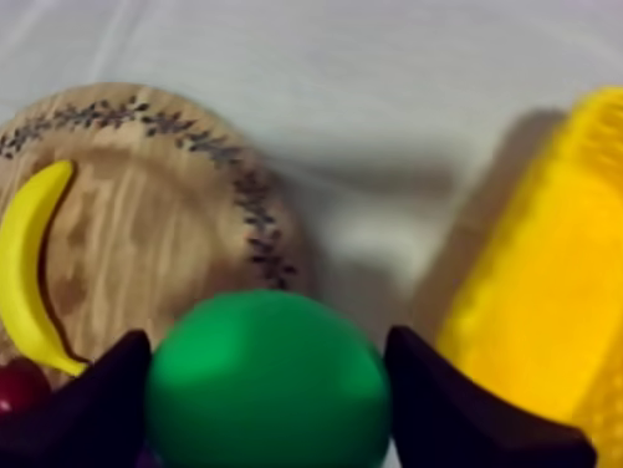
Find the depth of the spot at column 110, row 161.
12.3 inches from the camera.
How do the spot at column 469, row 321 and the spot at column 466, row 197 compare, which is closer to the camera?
Looks like the spot at column 469, row 321.
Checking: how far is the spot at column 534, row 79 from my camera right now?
About 12.6 inches from the camera.
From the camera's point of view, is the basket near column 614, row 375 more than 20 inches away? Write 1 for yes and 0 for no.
0
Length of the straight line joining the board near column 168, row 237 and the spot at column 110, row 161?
Roughly 2.7 inches.
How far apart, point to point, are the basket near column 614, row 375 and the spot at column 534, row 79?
Around 8.8 inches.
